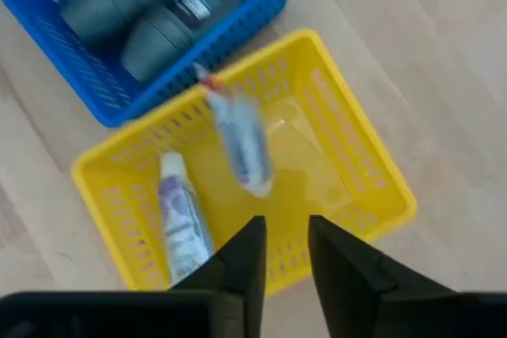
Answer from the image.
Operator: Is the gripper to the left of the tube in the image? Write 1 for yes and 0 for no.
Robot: 0
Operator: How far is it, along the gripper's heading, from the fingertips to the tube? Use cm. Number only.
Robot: 6.8
